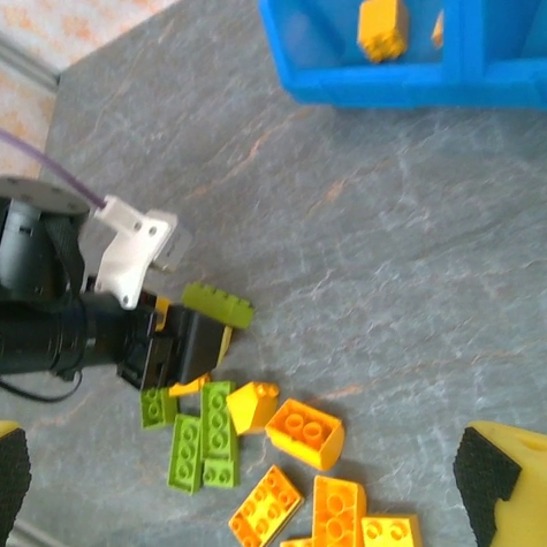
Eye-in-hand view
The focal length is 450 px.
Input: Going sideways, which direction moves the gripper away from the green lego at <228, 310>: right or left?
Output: right
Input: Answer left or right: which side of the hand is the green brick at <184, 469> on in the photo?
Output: left
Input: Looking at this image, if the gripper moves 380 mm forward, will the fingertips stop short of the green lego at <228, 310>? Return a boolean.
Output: false
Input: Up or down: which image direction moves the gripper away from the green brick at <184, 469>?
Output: up
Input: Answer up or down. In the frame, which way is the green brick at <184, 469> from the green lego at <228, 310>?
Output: down
